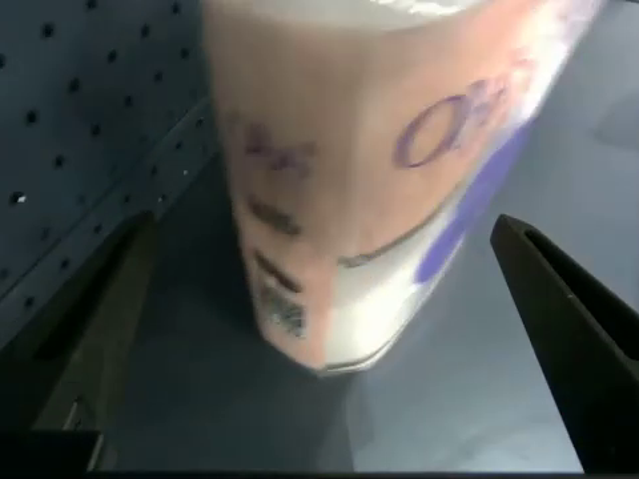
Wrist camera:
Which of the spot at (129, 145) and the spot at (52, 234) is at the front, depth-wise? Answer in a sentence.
It's the spot at (52, 234).
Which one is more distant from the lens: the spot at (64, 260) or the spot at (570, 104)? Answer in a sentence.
The spot at (570, 104), it's more distant.
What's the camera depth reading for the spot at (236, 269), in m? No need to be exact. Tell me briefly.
0.27 meters, roughly.
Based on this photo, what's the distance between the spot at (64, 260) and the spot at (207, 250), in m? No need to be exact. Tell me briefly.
About 0.08 meters.
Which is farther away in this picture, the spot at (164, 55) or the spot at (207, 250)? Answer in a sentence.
That's the spot at (207, 250).
